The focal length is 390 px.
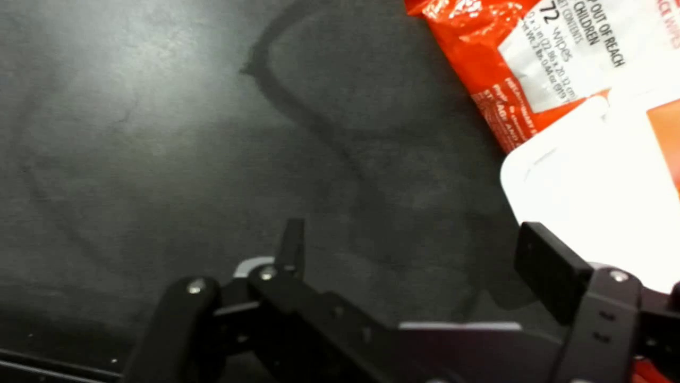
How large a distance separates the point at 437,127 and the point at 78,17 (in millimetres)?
203

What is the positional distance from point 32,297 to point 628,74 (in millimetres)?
352

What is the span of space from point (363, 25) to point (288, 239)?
5.12 inches

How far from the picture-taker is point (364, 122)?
21.9cm

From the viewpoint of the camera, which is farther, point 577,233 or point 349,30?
point 349,30

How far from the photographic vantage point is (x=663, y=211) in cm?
18.3

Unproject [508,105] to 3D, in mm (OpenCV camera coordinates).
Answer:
(80, -41, 185)

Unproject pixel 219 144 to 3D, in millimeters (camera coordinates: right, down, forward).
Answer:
(-70, -28, 224)

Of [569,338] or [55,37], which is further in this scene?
[55,37]

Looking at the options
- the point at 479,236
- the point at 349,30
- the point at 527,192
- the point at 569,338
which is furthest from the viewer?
the point at 479,236

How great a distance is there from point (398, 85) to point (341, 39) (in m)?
0.040

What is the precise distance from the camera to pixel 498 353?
0.284 feet

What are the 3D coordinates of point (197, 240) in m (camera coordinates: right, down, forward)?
(-0.088, 0.029, 0.239)

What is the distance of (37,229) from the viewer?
0.783ft

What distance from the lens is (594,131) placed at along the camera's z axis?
172 millimetres

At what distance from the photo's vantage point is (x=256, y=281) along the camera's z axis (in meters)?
0.110

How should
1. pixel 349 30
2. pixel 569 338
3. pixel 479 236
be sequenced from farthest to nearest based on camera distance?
1. pixel 479 236
2. pixel 349 30
3. pixel 569 338

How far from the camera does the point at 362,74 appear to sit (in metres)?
0.213

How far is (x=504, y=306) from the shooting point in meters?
0.244

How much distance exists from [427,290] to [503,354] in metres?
0.159

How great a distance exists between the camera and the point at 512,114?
185 mm

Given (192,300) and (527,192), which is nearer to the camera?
(192,300)

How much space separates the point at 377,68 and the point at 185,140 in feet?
0.380
